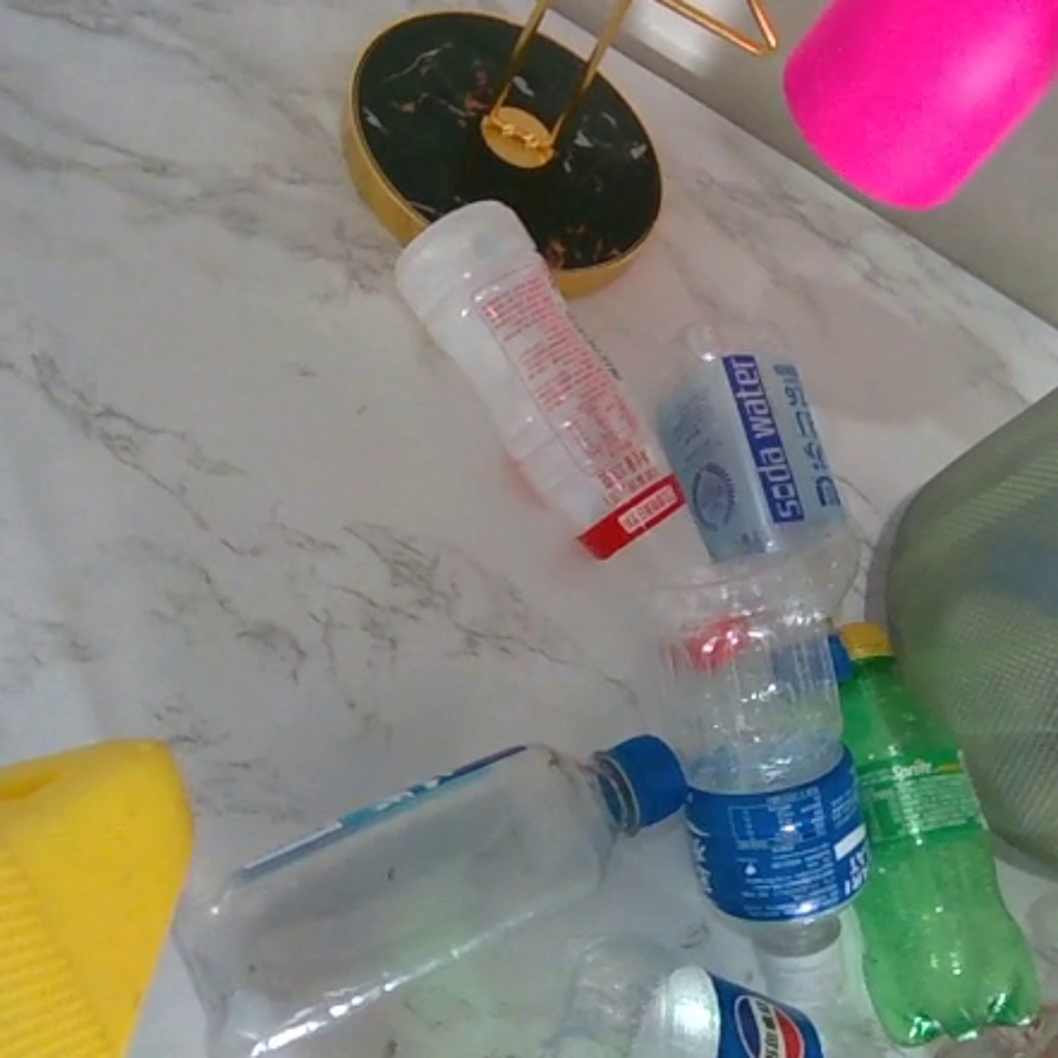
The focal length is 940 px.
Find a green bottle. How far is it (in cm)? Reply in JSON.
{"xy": [946, 951], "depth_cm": 34.0}
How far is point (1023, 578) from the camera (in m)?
0.36
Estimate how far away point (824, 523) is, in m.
0.39
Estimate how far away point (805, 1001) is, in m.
0.34
